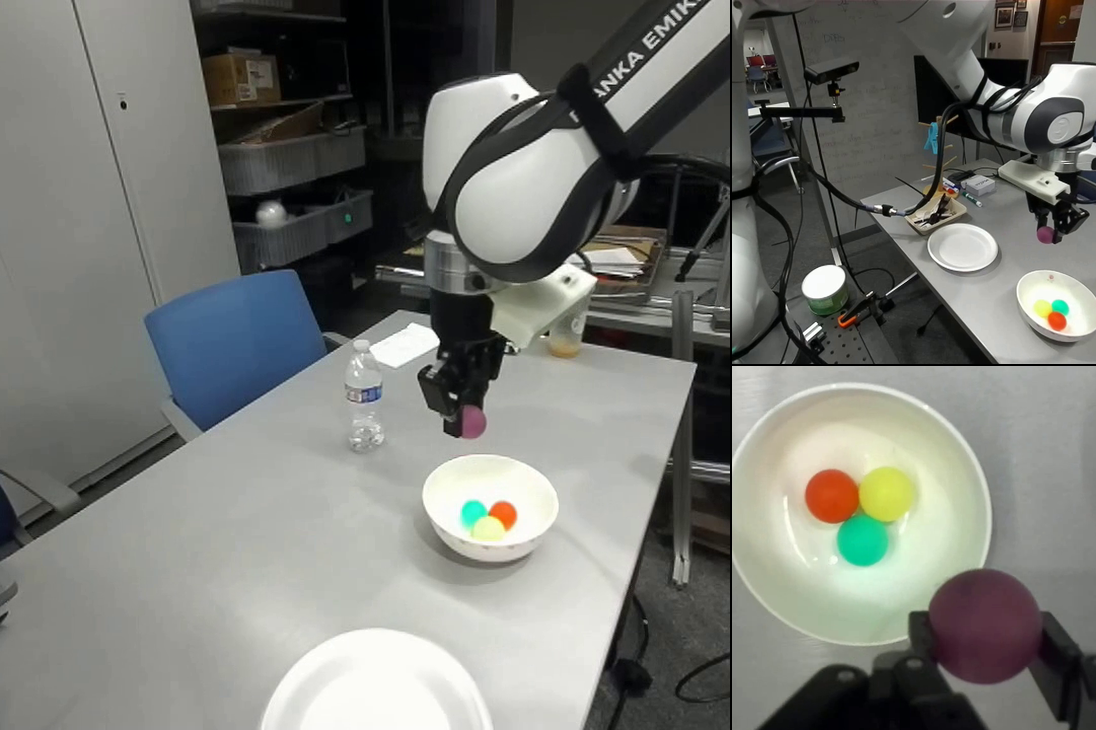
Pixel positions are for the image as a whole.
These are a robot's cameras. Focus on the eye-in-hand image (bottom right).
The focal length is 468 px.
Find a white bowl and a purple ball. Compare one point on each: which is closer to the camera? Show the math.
White bowl: pixel (941, 522), depth ~ 35.7 cm
Purple ball: pixel (984, 626), depth ~ 15.4 cm
Compare the depths: 15.4 < 35.7
Answer: purple ball
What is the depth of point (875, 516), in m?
0.339
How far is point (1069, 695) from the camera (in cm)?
13.3
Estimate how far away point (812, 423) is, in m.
0.319
